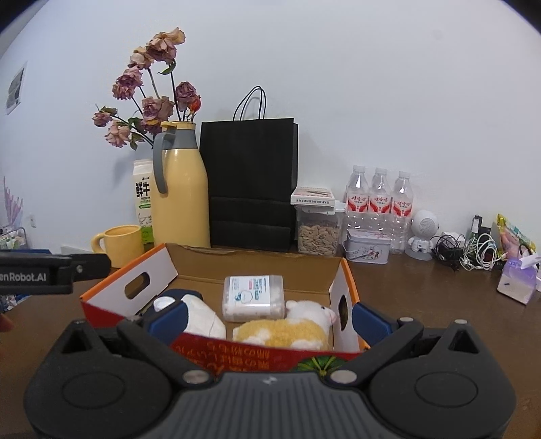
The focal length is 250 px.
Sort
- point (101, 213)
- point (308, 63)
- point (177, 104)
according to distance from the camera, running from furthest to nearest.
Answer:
point (101, 213) → point (308, 63) → point (177, 104)

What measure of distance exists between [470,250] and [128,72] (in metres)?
1.004

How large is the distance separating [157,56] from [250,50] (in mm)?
324

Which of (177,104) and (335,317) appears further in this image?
(177,104)

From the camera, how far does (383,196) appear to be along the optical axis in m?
0.604

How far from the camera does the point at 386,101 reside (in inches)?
21.85

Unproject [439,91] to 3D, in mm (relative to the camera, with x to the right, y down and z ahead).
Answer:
(483, -439, 501)

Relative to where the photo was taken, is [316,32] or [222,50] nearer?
[316,32]

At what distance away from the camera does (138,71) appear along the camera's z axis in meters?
0.429

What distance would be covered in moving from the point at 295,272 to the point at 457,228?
0.570 metres

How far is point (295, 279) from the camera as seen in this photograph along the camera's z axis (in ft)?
1.402

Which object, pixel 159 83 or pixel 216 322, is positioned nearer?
pixel 216 322

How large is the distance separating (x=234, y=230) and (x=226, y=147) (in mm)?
217

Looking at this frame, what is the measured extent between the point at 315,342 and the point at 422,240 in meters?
0.541

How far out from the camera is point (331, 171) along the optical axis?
2.145 ft

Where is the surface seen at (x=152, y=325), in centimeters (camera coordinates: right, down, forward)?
(-5.0, 3.4, 9.3)

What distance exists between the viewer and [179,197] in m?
0.500

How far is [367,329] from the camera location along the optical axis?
108 millimetres

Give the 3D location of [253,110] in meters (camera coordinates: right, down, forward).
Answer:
(-0.051, -0.379, 0.640)

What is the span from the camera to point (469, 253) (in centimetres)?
55.0

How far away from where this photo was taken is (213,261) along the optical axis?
44.1 cm

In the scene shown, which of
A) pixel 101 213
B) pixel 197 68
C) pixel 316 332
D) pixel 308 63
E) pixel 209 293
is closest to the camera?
pixel 316 332

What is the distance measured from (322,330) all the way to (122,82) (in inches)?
26.02
